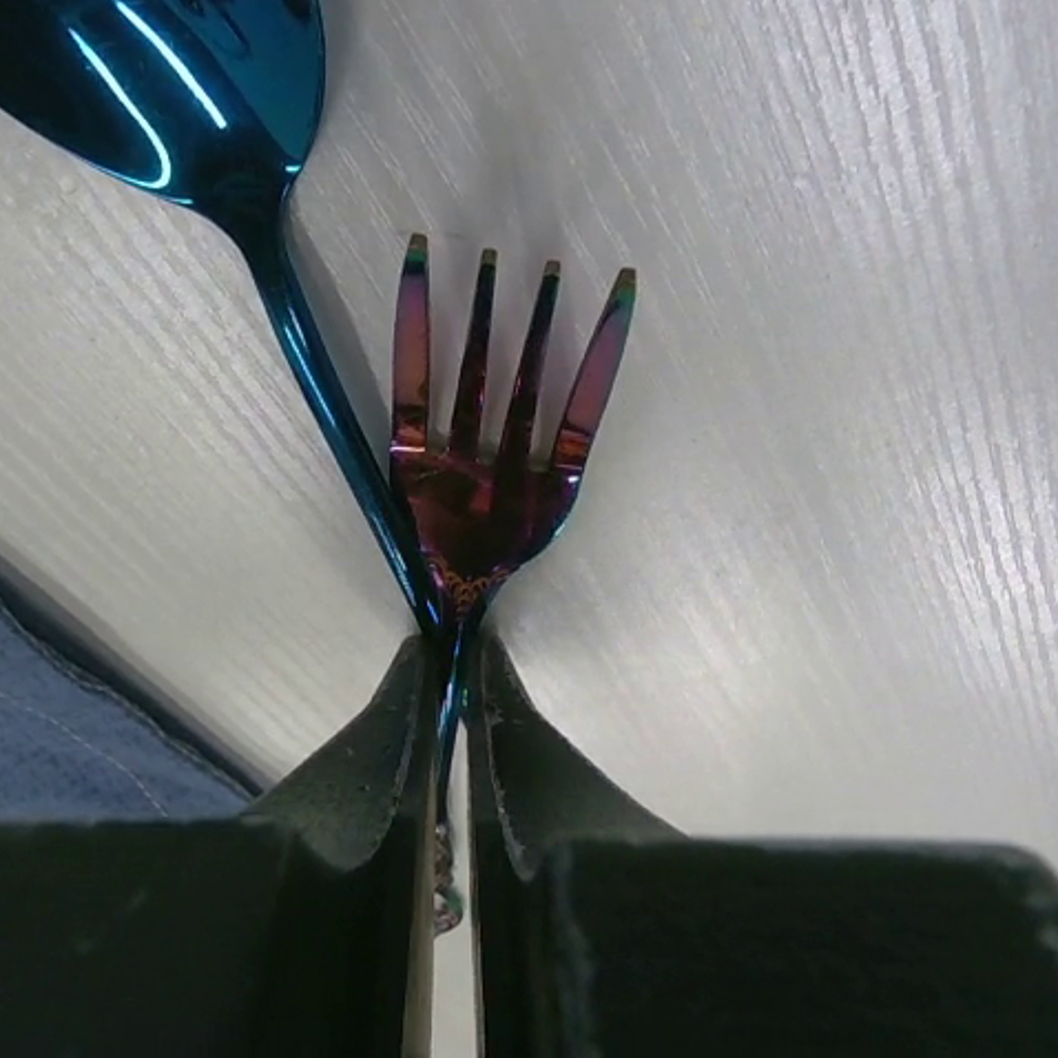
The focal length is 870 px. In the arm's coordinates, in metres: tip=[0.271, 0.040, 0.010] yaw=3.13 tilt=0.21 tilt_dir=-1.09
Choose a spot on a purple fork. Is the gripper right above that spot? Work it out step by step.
Purple fork: pixel (485, 510)
Spot straight below the gripper: (456, 651)
Gap right in the image: about 0.005 m
Gap up in the image: about 0.040 m
Image right, in the arm's axes = (cos(yaw), sin(yaw)) = (cos(3.13), sin(3.13)) = (-1.000, 0.012)
Image up, in the arm's axes = (-sin(yaw), cos(yaw)) = (-0.012, -1.000)
Move = gap right * image right + gap up * image up = 0.005 * (-1.000, 0.012) + 0.040 * (-0.012, -1.000) = (-0.005, -0.040) m
New position = tip + move = (0.271, 0.040) + (-0.005, -0.040) = (0.266, 0.000) m
Length of the move = sqrt((-0.005)^2 + (-0.040)^2) = 0.040 m
Lined up (within 0.02 m)? 0.040 >= 0.02, so no
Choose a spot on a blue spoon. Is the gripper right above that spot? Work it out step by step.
Blue spoon: pixel (191, 96)
Spot straight below the gripper: (456, 651)
Gap right in the image: about -0.026 m
Gap up in the image: about 0.090 m
Image right, in the arm's axes = (cos(yaw), sin(yaw)) = (cos(3.13), sin(3.13)) = (-1.000, 0.012)
Image up, in the arm's axes = (-sin(yaw), cos(yaw)) = (-0.012, -1.000)
Move = gap right * image right + gap up * image up = -0.026 * (-1.000, 0.012) + 0.090 * (-0.012, -1.000) = (0.025, -0.090) m
New position = tip + move = (0.271, 0.040) + (0.025, -0.090) = (0.296, -0.050) m
Length of the move = sqrt(0.025^2 + (-0.090)^2) = 0.093 m
Lined up (within 0.02 m)? 0.093 >= 0.02, so no
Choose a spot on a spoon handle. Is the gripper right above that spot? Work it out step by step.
Spoon handle: pixel (268, 260)
Spot straight below the gripper: (456, 651)
Gap right in the image: about -0.021 m
Gap up in the image: about 0.072 m
Image right, in the arm's axes = (cos(yaw), sin(yaw)) = (cos(3.13), sin(3.13)) = (-1.000, 0.012)
Image up, in the arm's axes = (-sin(yaw), cos(yaw)) = (-0.012, -1.000)
Move = gap right * image right + gap up * image up = -0.021 * (-1.000, 0.012) + 0.072 * (-0.012, -1.000) = (0.020, -0.072) m
New position = tip + move = (0.271, 0.040) + (0.020, -0.072) = (0.291, -0.032) m
Length of the move = sqrt(0.020^2 + (-0.072)^2) = 0.075 m
Lined up (within 0.02 m)? 0.075 >= 0.02, so no
